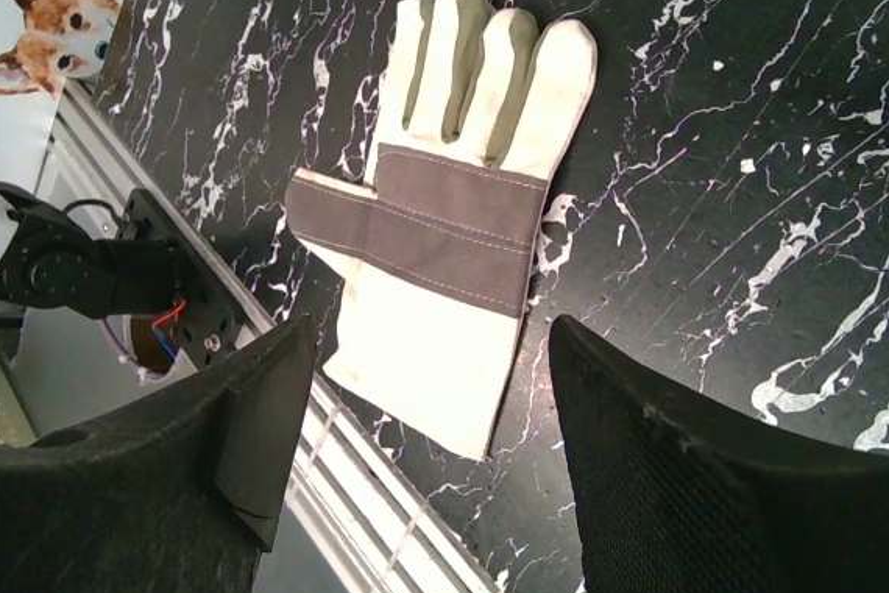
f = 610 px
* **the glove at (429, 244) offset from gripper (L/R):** Left by 5 millimetres.
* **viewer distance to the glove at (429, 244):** 356 millimetres.
